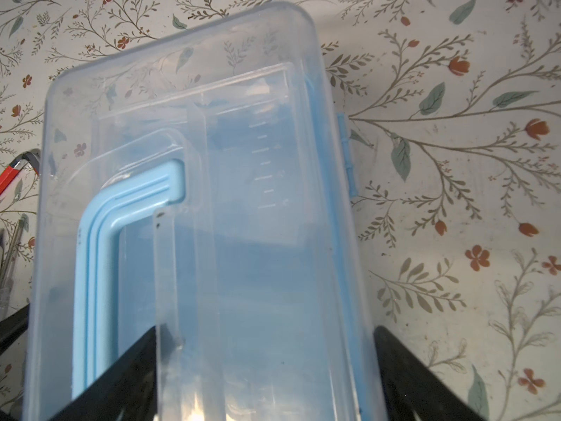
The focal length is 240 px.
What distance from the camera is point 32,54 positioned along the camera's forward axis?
11.67 inches

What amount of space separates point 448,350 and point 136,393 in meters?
0.20

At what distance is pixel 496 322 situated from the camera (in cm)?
17.7

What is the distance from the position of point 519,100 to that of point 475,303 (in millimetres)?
154

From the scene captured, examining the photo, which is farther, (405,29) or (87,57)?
(87,57)

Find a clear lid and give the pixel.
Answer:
[265,153]

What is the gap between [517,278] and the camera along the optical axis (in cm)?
17.9

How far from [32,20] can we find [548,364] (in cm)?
64.2

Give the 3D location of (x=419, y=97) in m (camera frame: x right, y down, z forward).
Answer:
(0.120, -0.092, 0.208)

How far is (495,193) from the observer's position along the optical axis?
18.8cm

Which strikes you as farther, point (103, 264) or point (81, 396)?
point (103, 264)

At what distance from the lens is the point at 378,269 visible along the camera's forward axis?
19.4 cm

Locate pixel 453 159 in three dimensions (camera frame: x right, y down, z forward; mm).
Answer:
(139, -39, 196)

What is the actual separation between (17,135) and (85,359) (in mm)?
347

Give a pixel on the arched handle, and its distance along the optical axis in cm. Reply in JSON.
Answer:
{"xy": [98, 262], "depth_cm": 9.9}

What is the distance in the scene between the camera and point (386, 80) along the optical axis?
0.21m

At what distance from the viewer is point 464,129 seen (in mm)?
198

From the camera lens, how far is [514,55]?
200 millimetres

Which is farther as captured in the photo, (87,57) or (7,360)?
(87,57)
